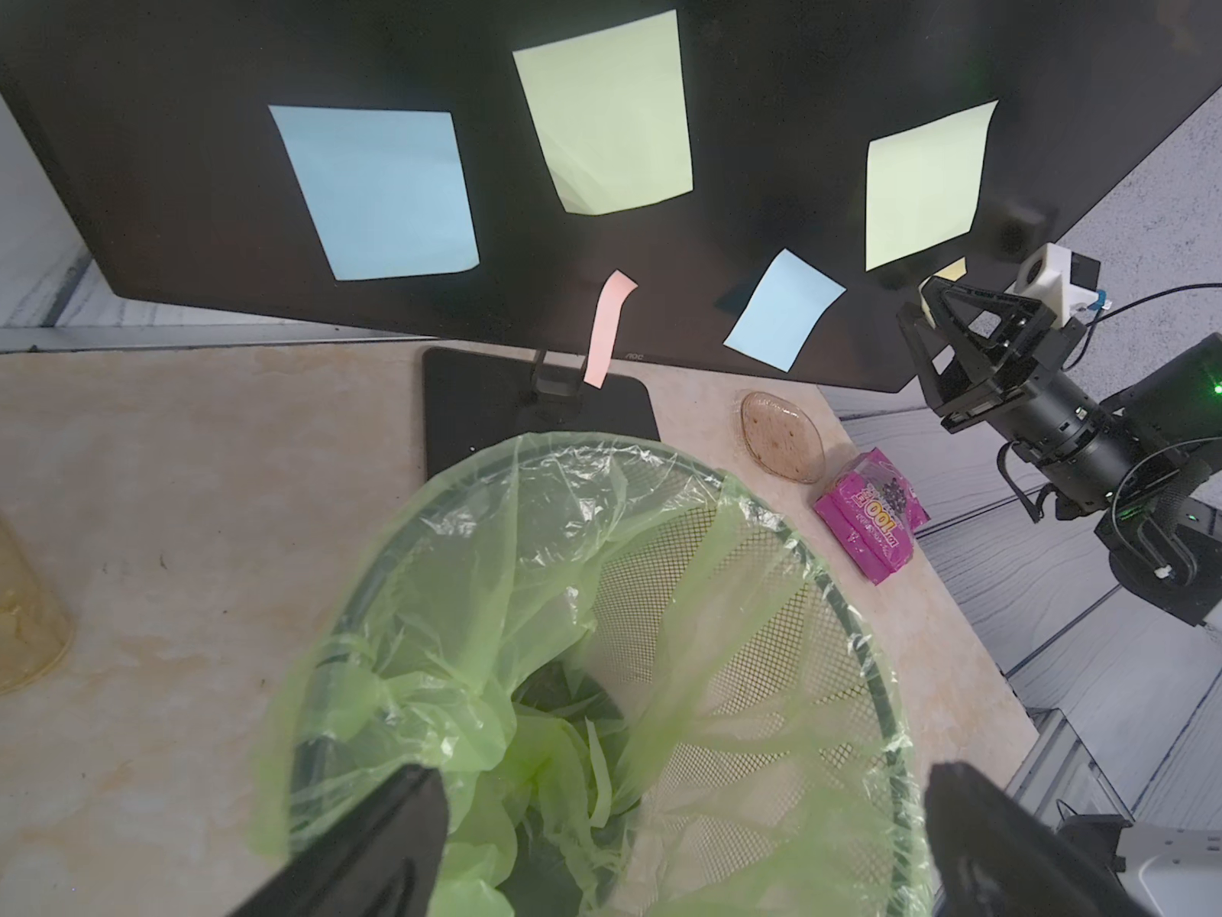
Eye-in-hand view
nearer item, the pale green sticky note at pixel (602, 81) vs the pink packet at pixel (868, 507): the pale green sticky note
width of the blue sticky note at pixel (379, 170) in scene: 8 cm
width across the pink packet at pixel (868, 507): 13 cm
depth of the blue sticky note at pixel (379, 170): 25 cm
